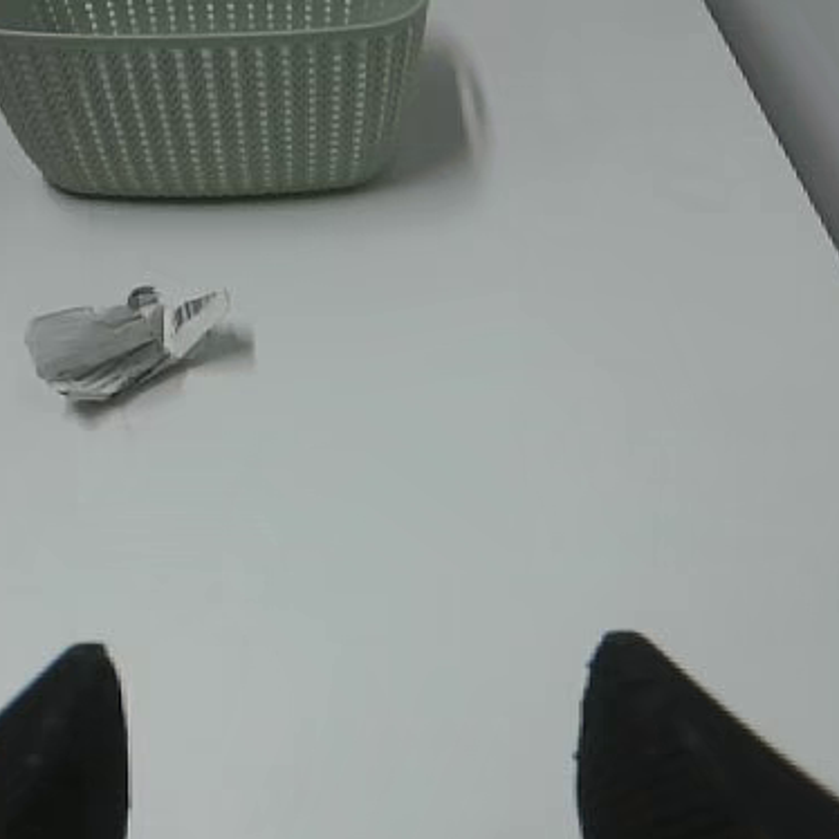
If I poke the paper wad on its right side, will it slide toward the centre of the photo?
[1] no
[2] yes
1
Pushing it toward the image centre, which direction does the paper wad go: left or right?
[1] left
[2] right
2
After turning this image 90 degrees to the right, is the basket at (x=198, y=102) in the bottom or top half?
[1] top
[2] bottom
1
